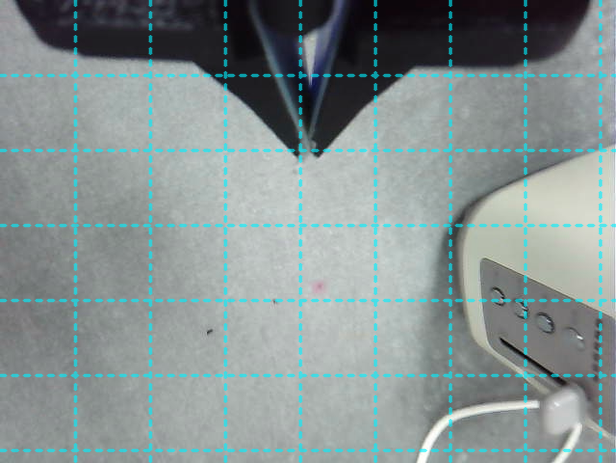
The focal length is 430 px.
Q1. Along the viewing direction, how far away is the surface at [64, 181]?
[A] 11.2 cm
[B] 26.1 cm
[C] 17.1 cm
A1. B

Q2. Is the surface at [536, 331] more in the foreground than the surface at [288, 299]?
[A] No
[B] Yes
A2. B

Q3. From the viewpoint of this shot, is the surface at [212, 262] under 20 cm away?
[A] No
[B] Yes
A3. A

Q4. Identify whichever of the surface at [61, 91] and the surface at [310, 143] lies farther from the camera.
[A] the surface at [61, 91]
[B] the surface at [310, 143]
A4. A

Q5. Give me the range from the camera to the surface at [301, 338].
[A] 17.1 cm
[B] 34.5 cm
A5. B

